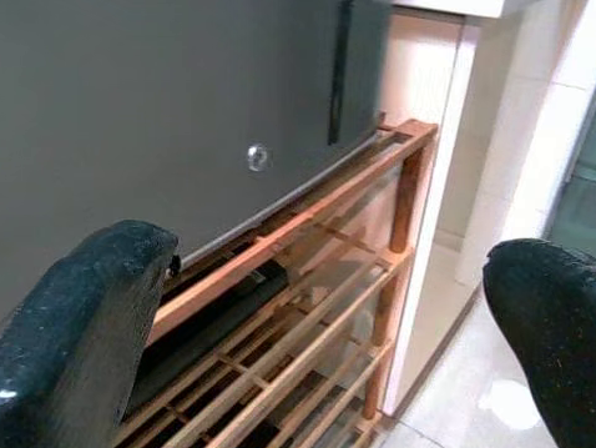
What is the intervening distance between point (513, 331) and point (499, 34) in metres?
0.585

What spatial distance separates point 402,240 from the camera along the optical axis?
0.683 metres

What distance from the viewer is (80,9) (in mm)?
223

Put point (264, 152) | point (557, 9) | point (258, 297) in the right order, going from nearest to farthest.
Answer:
point (264, 152) → point (258, 297) → point (557, 9)

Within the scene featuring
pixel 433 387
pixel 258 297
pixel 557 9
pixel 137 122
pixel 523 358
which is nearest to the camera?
pixel 523 358

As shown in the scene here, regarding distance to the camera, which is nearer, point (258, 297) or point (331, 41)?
point (331, 41)

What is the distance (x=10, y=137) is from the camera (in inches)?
8.64

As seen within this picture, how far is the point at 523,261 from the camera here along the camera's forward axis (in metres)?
0.090

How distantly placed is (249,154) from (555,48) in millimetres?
767

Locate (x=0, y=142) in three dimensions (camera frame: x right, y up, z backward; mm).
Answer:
(-130, 35, -217)

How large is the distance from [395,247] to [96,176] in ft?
1.628

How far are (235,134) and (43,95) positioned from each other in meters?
0.139

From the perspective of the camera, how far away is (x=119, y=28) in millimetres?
241

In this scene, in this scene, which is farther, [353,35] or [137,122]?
[353,35]

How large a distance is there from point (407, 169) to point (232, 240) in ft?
1.002

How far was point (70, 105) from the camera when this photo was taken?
0.235 metres

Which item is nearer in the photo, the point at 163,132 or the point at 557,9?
the point at 163,132

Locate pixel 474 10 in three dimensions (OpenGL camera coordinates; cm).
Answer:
(18.0, 21.8, -50.7)

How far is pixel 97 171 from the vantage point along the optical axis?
259mm

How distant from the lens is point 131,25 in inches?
9.71

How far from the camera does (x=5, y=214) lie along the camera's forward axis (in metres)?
0.230

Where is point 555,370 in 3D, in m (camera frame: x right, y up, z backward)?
(0.041, -0.023, -0.082)

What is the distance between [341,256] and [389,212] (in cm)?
8.7
